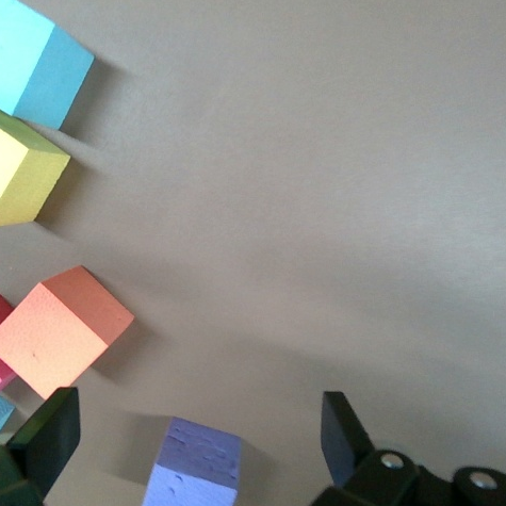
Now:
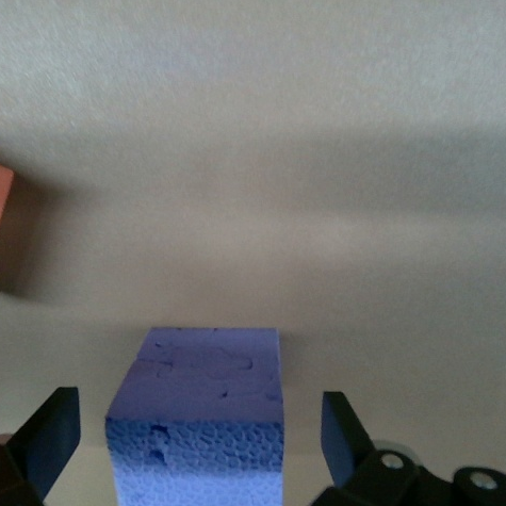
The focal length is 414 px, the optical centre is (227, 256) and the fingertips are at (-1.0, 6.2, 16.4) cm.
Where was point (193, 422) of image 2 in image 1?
[193, 478]
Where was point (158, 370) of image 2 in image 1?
[177, 444]
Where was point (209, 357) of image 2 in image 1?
[203, 444]
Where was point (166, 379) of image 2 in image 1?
[182, 452]
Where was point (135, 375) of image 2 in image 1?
[166, 444]
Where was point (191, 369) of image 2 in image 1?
[194, 448]
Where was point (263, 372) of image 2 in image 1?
[230, 461]
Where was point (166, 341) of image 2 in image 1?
[181, 428]
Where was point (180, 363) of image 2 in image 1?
[188, 444]
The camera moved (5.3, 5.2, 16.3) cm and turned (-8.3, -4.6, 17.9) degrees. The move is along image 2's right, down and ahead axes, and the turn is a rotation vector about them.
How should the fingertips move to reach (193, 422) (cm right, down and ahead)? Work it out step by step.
Same point in image 1: (193, 478)
Lens distortion: small
Without the rotation = (193, 478) rotated by (8.3, 4.6, -17.9) degrees = (284, 402)
Disparity in x = 284 - 193 = 91 px
Pixels from centre = 284 - 227 = 57 px
Depth = (focal length * move right - pixels from centre * move ahead) / disparity = (414 * 5.3 - 57 * 16.3) / 91 = (2194.2 - 929.1) / 91 = 1265.1 / 91 = 13.9 cm
Right of the camera = (x - centre x) * depth / focal length = (193 - 227) * 13.9 / 414 = -1.1 cm
Down from the camera = (y - centre y) * depth / focal length = (422 - 256) * 13.9 / 414 = 5.6 cm
From the fingertips = (right, down, depth) - fingertips = (-1.1, 5.6, 13.9) - (-1.0, 6.2, 16.4) = (-0.1, -0.6, -2.5) cm
Between the fingers? maybe
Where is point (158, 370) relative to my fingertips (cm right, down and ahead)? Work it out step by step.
Same point in image 1: (177, 444)
Lens distortion: small
Without the rotation = (177, 444) rotated by (8.3, 4.6, -17.9) degrees = (260, 377)
Disparity in x = 260 - 158 = 102 px
Pixels from centre = 260 - 227 = 33 px
Depth = (focal length * move right - pixels from centre * move ahead) / disparity = (414 * 5.3 - 33 * 16.3) / 102 = (2194.2 - 537.9) / 102 = 1656.3 / 102 = 16.2 cm
Right of the camera = (x - centre x) * depth / focal length = (158 - 227) * 16.2 / 414 = -2.7 cm
Down from the camera = (y - centre y) * depth / focal length = (370 - 256) * 16.2 / 414 = 4.5 cm
From the fingertips = (right, down, depth) - fingertips = (-2.7, 4.5, 16.2) - (-1.0, 6.2, 16.4) = (-1.7, -1.7, -0.2) cm
Between the fingers? maybe
